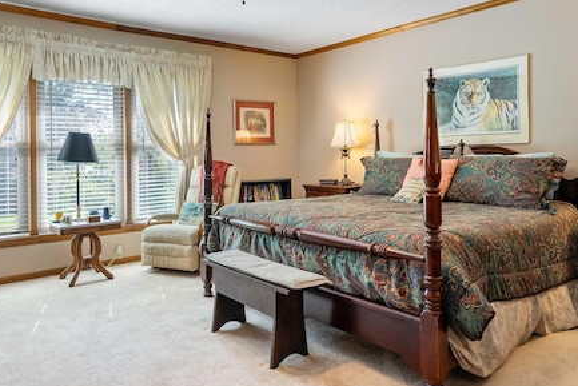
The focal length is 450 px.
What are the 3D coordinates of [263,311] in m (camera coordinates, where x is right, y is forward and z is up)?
(-0.15, 2.66, -0.68)

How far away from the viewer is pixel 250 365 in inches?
102

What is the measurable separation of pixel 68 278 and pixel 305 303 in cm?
264

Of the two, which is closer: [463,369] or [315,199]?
[463,369]

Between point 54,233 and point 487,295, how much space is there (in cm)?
372

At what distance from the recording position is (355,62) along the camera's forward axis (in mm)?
5464

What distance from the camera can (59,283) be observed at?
4159mm

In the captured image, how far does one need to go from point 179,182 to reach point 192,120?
2.42ft

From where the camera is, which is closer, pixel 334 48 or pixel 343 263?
pixel 343 263

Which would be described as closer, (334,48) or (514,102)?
(514,102)

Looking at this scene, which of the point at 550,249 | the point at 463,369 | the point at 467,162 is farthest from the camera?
the point at 467,162

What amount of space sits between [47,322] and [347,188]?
10.3ft

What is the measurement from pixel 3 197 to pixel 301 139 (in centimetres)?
366

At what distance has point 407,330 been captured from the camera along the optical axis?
2265 millimetres

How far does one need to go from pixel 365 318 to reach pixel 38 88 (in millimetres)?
3760

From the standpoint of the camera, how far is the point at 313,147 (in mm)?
6154

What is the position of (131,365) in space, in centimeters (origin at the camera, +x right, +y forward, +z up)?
(-88, 258, -96)

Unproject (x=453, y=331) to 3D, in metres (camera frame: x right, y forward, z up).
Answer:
(0.78, 2.22, -0.65)

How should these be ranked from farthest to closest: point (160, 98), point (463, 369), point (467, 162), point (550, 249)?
1. point (160, 98)
2. point (467, 162)
3. point (550, 249)
4. point (463, 369)

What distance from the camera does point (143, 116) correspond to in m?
4.86

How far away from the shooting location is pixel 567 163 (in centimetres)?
379

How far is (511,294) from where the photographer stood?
2617mm

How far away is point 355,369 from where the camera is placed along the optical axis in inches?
99.5
